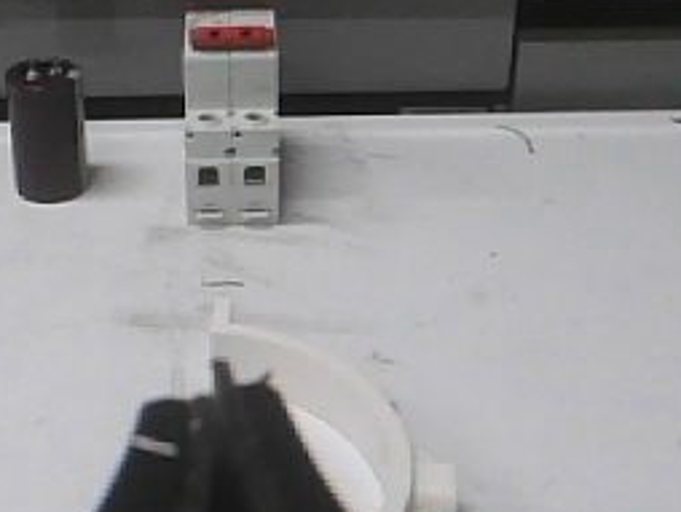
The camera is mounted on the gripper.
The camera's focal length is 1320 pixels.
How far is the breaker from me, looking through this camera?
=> 48.7 cm
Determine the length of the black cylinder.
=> 5.7 cm
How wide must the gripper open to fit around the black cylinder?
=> 2.8 cm
